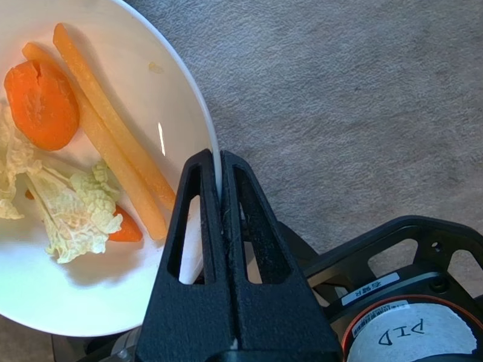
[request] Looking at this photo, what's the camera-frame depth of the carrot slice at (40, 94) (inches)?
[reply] 5.9
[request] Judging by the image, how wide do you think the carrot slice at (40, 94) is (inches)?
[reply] 1.0
